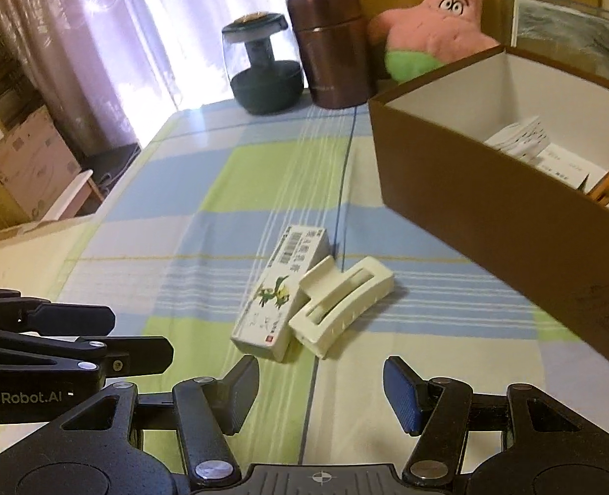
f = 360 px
Answer this for the image: point (x=473, y=332) closer to the camera than point (x=53, y=101)? Return a boolean. true
In terms of distance from the camera, by what margin does point (x=295, y=82) exceed point (x=320, y=353) (inches)? around 11.7 in
What distance separates point (x=95, y=110) from the camera (inches)? around 64.5 in
Depth of point (x=555, y=430) from the viewer (inches)? around 2.5 in
What's the depth of point (x=257, y=94) in this frame (inches)? around 21.7 in
how far point (x=473, y=332) from point (x=257, y=94)
Use inches. around 18.7 in
